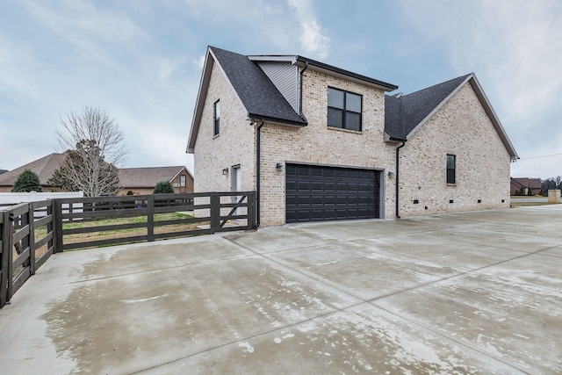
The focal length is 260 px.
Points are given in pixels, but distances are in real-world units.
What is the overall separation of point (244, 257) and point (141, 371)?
328 cm

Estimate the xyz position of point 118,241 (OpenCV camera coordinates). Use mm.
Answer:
(-3907, 1313, 6348)

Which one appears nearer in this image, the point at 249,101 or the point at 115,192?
the point at 249,101

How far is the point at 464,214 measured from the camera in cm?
1316

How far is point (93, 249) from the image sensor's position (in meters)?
5.91

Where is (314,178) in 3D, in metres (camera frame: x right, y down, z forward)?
(1.29, -0.33, 10.04)

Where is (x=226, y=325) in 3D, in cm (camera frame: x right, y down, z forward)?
(-54, 135, 257)

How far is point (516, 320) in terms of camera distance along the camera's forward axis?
2.62 m

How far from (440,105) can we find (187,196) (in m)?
13.1

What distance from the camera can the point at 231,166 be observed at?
10.4m

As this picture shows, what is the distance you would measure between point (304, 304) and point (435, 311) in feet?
4.62

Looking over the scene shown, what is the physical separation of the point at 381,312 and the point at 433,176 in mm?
12466

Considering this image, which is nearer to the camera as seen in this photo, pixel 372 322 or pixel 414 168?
pixel 372 322

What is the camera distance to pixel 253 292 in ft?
11.2

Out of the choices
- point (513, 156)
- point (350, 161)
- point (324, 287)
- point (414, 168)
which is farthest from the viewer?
point (513, 156)

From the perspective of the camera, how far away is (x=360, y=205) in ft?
36.9

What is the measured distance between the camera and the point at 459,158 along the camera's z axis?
14.4 metres

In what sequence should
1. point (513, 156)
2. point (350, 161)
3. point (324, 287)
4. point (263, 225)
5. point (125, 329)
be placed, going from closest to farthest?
1. point (125, 329)
2. point (324, 287)
3. point (263, 225)
4. point (350, 161)
5. point (513, 156)

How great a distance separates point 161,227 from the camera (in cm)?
992

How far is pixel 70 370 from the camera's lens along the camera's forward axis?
194cm

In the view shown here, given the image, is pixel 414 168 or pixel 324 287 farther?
pixel 414 168

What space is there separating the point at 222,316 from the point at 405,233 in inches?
266

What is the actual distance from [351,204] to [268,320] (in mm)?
8903
